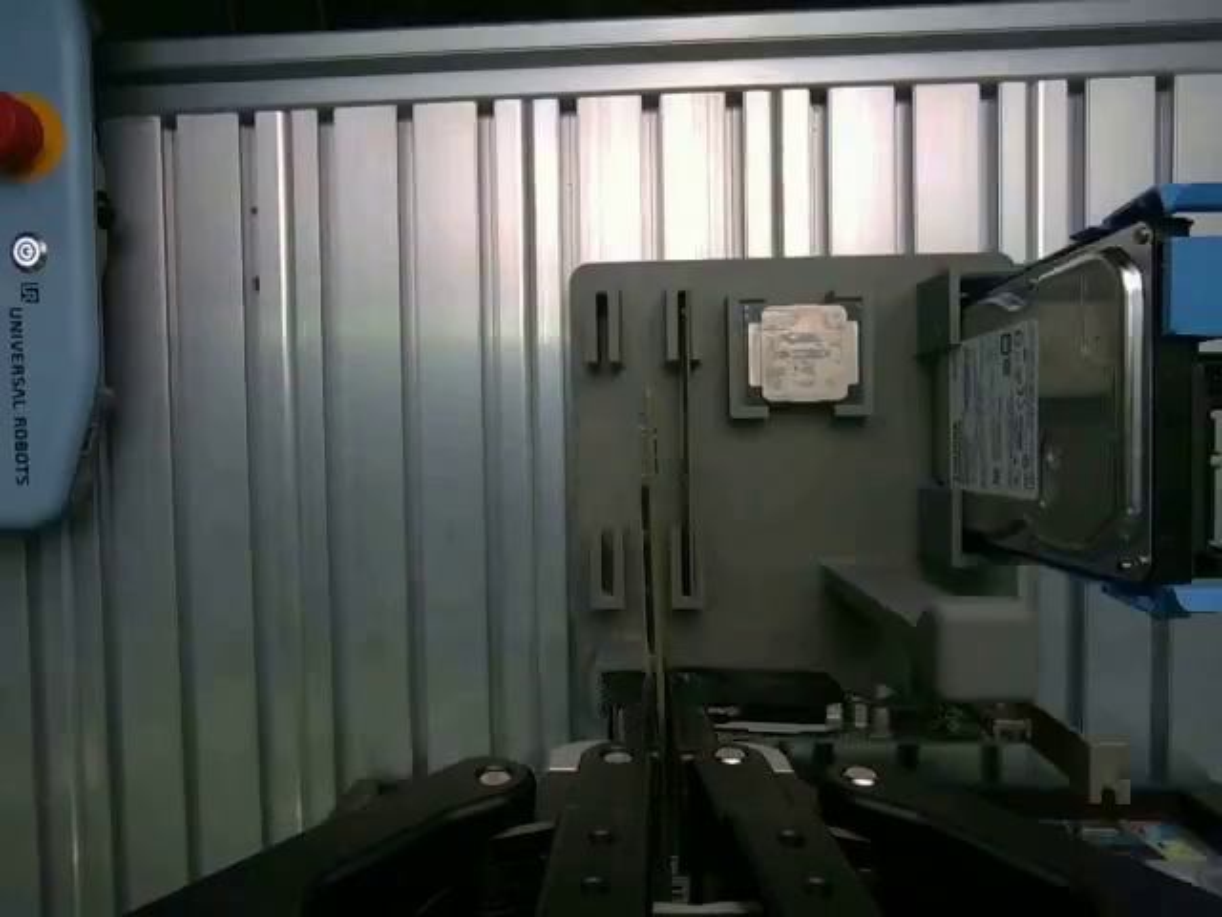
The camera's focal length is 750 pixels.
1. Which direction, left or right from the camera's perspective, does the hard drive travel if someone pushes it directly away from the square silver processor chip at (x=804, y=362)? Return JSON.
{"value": "right"}
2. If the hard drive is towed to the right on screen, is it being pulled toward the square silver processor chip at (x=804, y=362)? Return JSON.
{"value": "no"}
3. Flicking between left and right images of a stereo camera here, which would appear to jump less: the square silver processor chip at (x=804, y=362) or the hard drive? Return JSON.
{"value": "the square silver processor chip"}
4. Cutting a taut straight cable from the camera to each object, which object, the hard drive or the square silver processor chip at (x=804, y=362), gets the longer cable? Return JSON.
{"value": "the square silver processor chip"}
